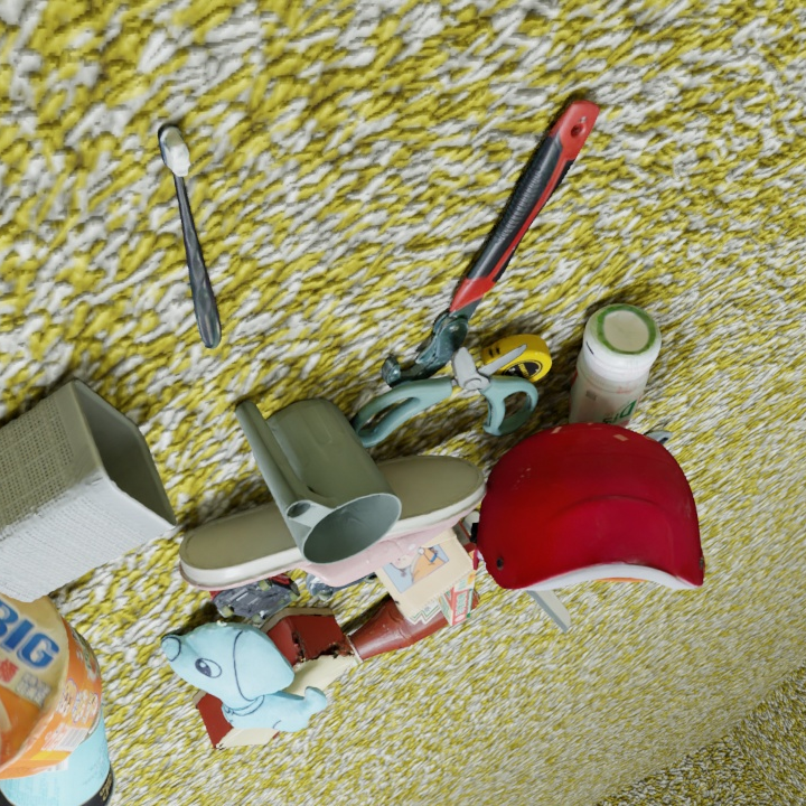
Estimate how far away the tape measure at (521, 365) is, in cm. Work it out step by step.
Opposite edges: (480, 349), (551, 367)
True span ≈ 6.2 cm
Span in the image = √((551 - 480)² + (367 - 349)²) = 73 px
Focal length ≈ 1030 px
Distance = focal length · true span / span in the image = 1030 · 6.2 / 73 = 87.5 cm
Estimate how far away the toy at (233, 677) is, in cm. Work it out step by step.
Opposite edges: (195, 628), (298, 731)
True span ≈ 13.8 cm
Span in the image = √((298 - 195)² + (731 - 628)²) = 146 px
Distance = focal length · true span / span in the image = 1030 · 13.8 / 146 = 97.4 cm
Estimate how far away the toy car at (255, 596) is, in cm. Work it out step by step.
Opposite edges: (217, 612), (299, 589)
True span ≈ 7.7 cm
Span in the image = √((299 - 217)² + (612 - 589)²) = 85 px
Distance = focal length · true span / span in the image = 1030 · 7.7 / 85 = 93.3 cm
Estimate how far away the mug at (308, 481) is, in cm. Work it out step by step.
Opposite edges: (250, 401), (331, 562)
True span ≈ 13.6 cm
Span in the image = √((331 - 250)² + (562 - 401)²) = 180 px
Distance = focal length · true span / span in the image = 1030 · 13.6 / 180 = 77.8 cm
